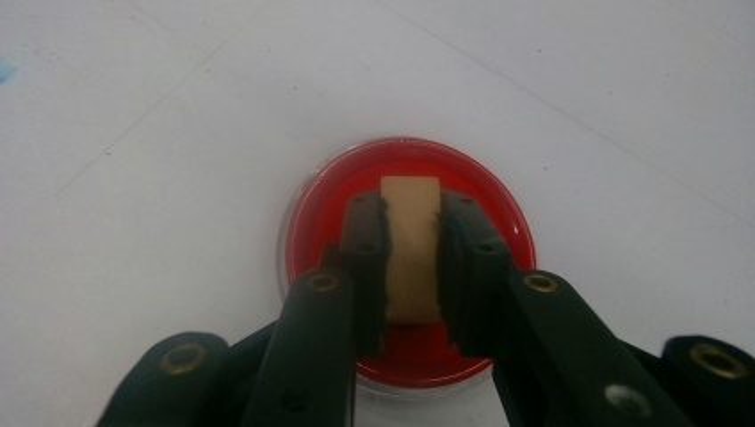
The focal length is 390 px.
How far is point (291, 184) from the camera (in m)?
0.133
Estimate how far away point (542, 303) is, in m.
0.065
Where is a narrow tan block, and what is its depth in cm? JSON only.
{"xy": [410, 193], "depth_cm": 9.6}
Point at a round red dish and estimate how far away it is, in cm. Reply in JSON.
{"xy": [417, 363], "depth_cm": 10.3}
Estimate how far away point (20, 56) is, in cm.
13.4
